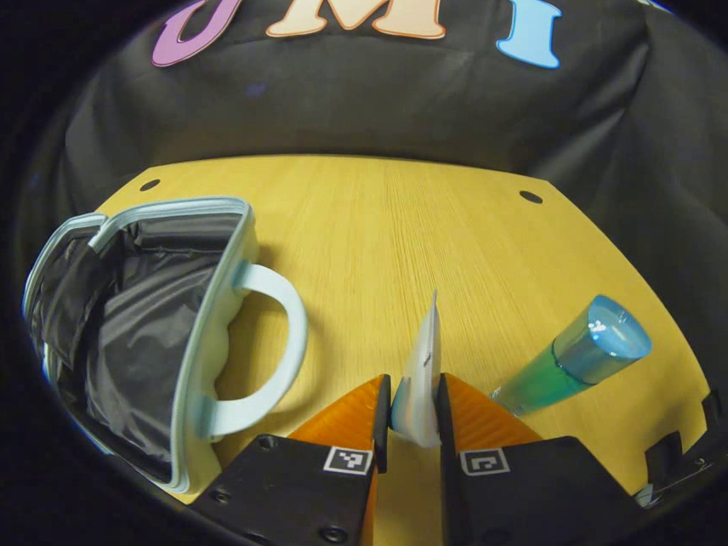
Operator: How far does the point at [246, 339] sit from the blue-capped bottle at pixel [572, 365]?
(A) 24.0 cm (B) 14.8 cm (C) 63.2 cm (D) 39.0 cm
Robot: (A)
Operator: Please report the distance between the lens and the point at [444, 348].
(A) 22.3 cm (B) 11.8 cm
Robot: (A)
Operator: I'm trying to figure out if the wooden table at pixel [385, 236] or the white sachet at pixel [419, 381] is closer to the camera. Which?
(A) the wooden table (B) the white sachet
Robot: (B)
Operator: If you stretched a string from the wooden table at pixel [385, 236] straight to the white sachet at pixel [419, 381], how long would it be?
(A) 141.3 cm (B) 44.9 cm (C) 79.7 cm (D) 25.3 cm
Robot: (D)
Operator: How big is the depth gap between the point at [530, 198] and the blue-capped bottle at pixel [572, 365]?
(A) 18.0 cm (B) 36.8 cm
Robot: (B)
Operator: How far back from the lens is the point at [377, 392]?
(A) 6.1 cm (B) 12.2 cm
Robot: (B)
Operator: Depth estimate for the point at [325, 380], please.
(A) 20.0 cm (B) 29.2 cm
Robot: (A)
